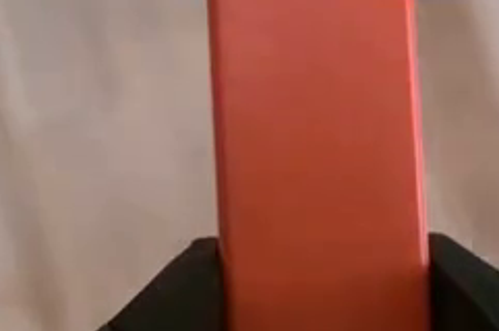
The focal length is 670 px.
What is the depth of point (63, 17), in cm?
23.5
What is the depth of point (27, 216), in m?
0.226
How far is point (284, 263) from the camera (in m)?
0.095
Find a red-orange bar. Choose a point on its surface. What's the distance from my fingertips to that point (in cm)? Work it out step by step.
Where the fingertips would meet: pixel (319, 264), depth ≈ 10.9 cm
Red-orange bar: pixel (311, 13), depth ≈ 9.6 cm
Ahead = object depth - fingertip depth = 9.6 - 10.9 = -1.3 cm
Right of the fingertips ≈ -0.2 cm
Down from the fingertips ≈ -3.8 cm
Straight-line distance = √(ahead² + right² + down²) = √((-1.3)² + (-0.2)² + (-3.8)²) = 4.0 cm
